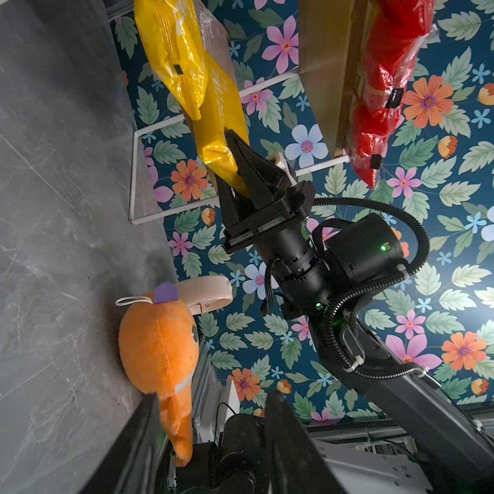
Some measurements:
A vertical line starts at the photo's centre and slides sideways. To reach a side edge without ever crossing the orange plush toy at (158,333), which way should it slide, left or right?
(a) left
(b) right
-> (b)
If the picture were mirrored top-to-bottom, would the yellow pack at (166,19) then sit nearer the top edge than the orange plush toy at (158,333)?
(a) yes
(b) no
-> (b)
The yellow pack at (166,19) should sit in the middle of the final image. Trimming is not allowed, only adding canvas: which side, left or right?
(a) right
(b) left
-> (b)
If someone wrongly assumed the orange plush toy at (158,333) and the yellow pack at (166,19) were equally far from the camera, would they overestimate or underestimate how big the yellow pack at (166,19) is compared with the orange plush toy at (158,333)?
(a) overestimate
(b) underestimate
-> (a)
For the orange plush toy at (158,333) to come late in a sideways sweep across the picture, which side should the sweep start on, right or left?
(a) right
(b) left
-> (a)
